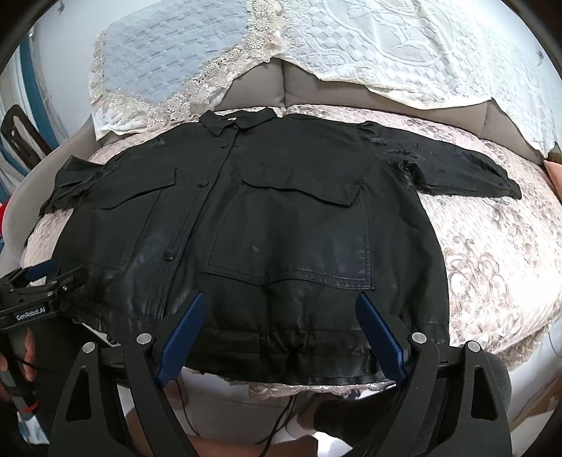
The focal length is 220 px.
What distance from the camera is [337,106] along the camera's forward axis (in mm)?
526

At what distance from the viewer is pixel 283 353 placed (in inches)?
5.83

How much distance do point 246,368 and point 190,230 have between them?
0.158 m

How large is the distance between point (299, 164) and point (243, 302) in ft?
0.704

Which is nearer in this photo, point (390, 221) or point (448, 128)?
point (390, 221)

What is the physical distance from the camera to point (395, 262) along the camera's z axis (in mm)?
185

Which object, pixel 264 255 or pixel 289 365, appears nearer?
pixel 289 365

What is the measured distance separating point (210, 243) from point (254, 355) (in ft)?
0.395

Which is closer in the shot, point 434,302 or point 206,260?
point 434,302

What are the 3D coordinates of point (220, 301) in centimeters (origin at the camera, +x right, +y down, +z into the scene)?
(-5.2, 5.8, 17.7)

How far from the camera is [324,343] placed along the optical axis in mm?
148

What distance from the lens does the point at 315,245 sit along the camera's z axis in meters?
0.205

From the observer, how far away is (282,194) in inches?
10.30

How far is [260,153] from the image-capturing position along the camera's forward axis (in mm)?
341

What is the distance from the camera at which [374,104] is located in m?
0.494

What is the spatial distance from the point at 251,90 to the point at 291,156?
395 millimetres

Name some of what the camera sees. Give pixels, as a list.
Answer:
- sofa cushion (492, 252)

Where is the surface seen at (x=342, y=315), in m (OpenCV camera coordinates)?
(0.051, 0.065, 0.159)
